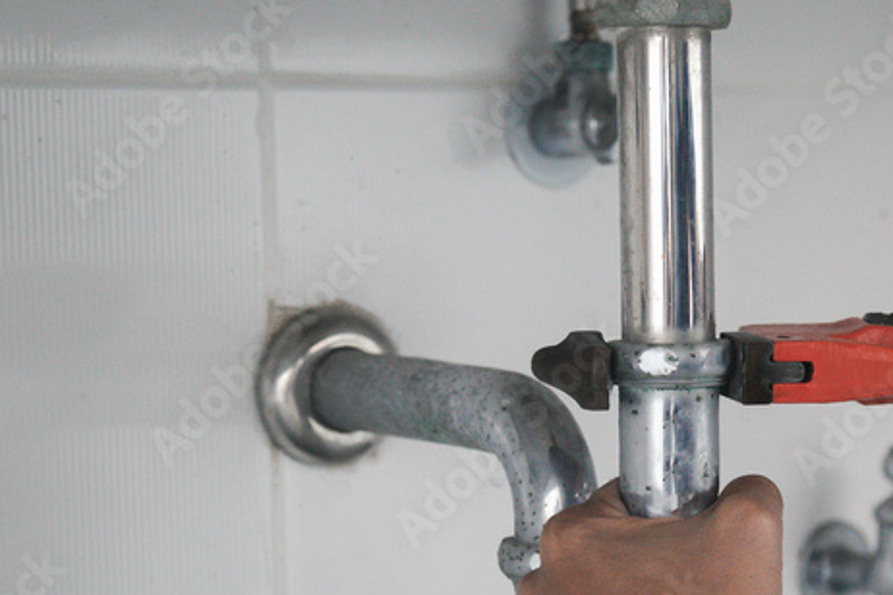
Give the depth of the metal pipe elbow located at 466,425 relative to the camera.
The metal pipe elbow located at 466,425 appears at a camera distance of 1007 mm.
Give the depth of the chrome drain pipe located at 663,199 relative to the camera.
The chrome drain pipe located at 663,199 appears at a camera distance of 951 mm.
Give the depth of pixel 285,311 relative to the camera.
Pixel 285,311 appears at a camera distance of 1134 mm.
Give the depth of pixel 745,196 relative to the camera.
Pixel 745,196 appears at a camera distance of 1278 mm.
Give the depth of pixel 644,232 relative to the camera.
Pixel 644,232 appears at a camera distance of 951 mm.
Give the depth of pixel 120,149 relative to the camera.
Pixel 120,149 appears at a camera distance of 1090 mm.
